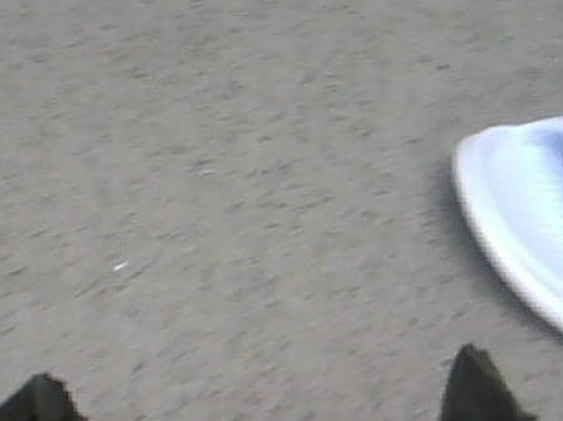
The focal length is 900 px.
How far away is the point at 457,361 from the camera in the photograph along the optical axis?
0.424 feet

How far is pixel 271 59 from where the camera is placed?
40.6 cm

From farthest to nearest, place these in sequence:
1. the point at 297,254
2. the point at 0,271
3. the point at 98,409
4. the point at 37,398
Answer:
the point at 297,254 > the point at 0,271 > the point at 98,409 > the point at 37,398

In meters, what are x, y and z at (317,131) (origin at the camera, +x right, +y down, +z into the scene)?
(0.015, -0.034, 0.388)

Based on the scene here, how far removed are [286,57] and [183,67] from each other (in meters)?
0.047

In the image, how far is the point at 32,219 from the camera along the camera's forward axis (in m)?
0.345

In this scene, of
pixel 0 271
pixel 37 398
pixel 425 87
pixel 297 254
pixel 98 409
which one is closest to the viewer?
pixel 37 398

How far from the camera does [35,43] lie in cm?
39.1

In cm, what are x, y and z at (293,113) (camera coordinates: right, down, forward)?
(0.5, -4.2, 39.1)

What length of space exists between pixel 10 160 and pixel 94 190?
3.5cm

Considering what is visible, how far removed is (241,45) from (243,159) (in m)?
0.063

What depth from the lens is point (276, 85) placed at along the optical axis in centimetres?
39.8

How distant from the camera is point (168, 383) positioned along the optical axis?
1.044 feet

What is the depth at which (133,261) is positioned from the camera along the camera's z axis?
13.45 inches

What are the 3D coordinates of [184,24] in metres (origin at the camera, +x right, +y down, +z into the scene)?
(-0.043, -0.083, 0.409)

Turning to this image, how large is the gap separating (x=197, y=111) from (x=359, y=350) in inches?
4.90

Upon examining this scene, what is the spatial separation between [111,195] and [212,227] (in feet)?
0.137

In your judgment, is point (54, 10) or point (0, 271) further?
point (54, 10)

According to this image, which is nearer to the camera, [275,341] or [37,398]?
[37,398]

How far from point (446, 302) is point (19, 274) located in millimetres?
163

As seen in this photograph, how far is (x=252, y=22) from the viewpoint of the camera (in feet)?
1.363

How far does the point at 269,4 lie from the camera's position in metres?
0.423

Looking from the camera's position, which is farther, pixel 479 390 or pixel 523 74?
pixel 523 74
